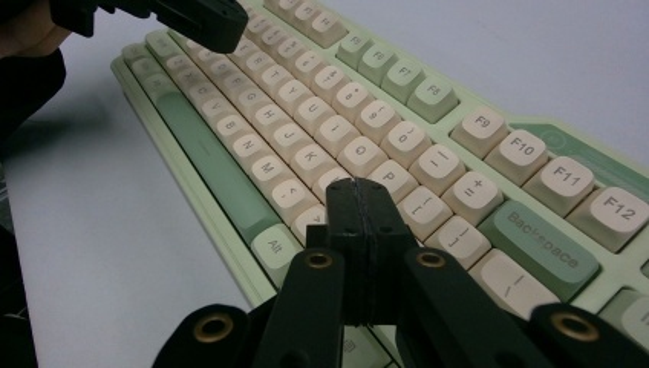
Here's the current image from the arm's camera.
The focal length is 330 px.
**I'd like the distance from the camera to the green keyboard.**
That's 12.8 centimeters.

